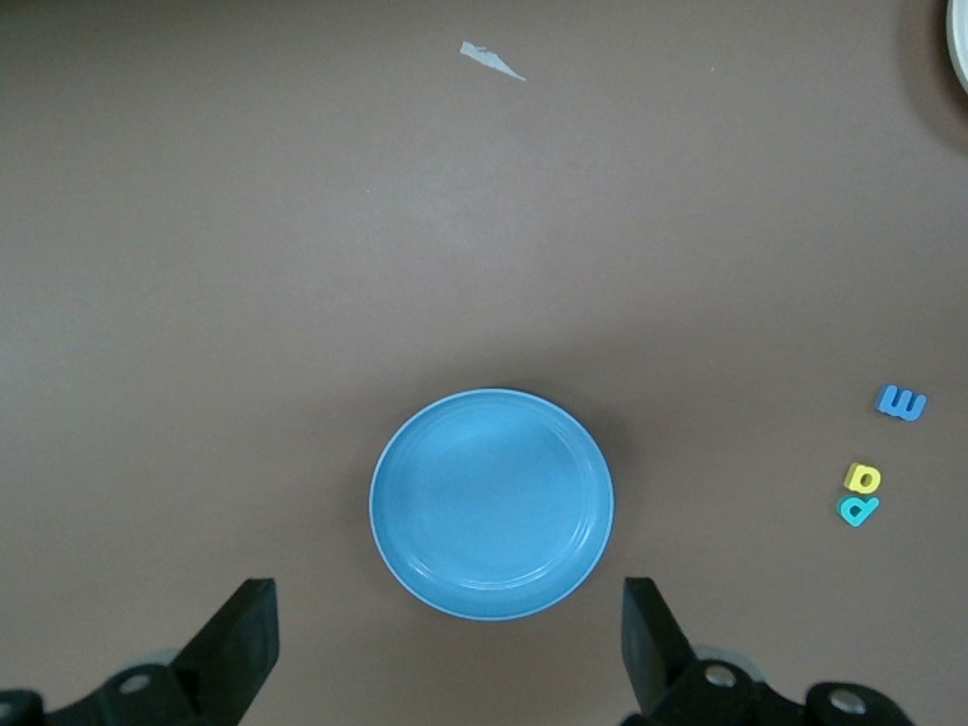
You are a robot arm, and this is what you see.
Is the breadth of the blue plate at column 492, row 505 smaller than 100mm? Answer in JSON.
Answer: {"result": false}
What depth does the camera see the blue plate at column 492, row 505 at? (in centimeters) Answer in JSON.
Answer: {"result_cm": 49.3}
